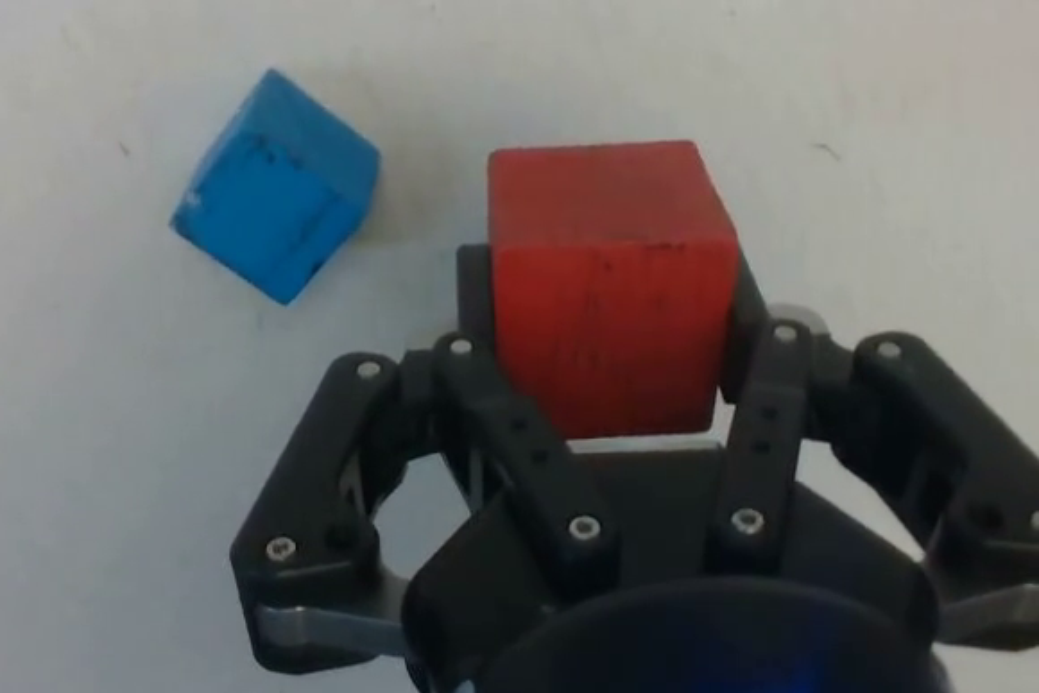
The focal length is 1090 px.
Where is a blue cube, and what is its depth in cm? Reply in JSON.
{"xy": [278, 185], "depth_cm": 36.0}
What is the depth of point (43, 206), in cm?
42.2
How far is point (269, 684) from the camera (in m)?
0.60
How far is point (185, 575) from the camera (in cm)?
54.8
